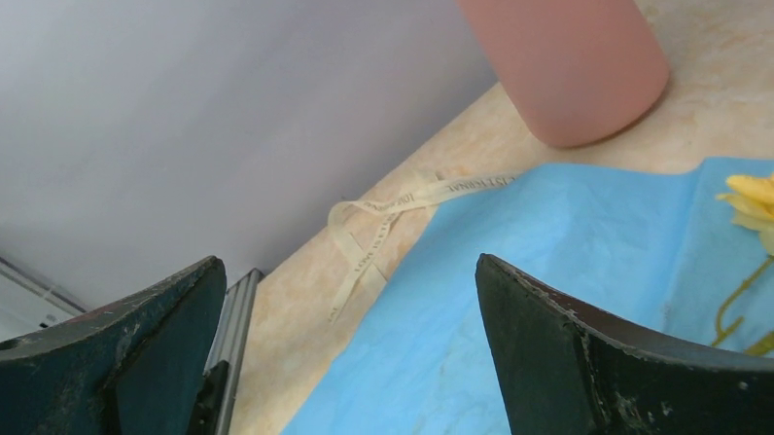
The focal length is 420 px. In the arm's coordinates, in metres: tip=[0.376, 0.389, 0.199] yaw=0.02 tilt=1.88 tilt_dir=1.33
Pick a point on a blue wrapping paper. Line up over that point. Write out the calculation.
Blue wrapping paper: at (623, 235)
Where the gripper would land: below the picture
Offset right in the picture ≈ 0.106 m
Offset up in the picture ≈ 0.120 m
Picture right, in the arm's axes = (cos(yaw), sin(yaw)) = (cos(0.02), sin(0.02)) = (1.000, 0.020)
Picture up, in the arm's axes = (-sin(yaw), cos(yaw)) = (-0.020, 1.000)
Move = offset right × picture right + offset up × picture up = 0.106 × (1.000, 0.020) + 0.120 × (-0.020, 1.000) = (0.104, 0.122) m
Target = tip + move = (0.376, 0.389) + (0.104, 0.122) = (0.480, 0.511) m
Length of the move = √(0.104² + 0.122²) = 0.160 m
Already lined up (within 0.02 m)? 0.160 ≥ 0.02, so no
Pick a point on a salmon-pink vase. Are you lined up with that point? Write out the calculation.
Salmon-pink vase: at (560, 27)
Where the gripper would land: below the picture
Offset right in the picture ≈ 0.162 m
Offset up in the picture ≈ 0.219 m
Picture right, in the arm's axes = (cos(yaw), sin(yaw)) = (cos(0.02), sin(0.02)) = (1.000, 0.020)
Picture up, in the arm's axes = (-sin(yaw), cos(yaw)) = (-0.020, 1.000)
Move = offset right × picture right + offset up × picture up = 0.162 × (1.000, 0.020) + 0.219 × (-0.020, 1.000) = (0.158, 0.222) m
Target = tip + move = (0.376, 0.389) + (0.158, 0.222) = (0.534, 0.611) m
Length of the move = √(0.158² + 0.222²) = 0.272 m
Lined up (within 0.02 m)? 0.272 ≥ 0.02, so no
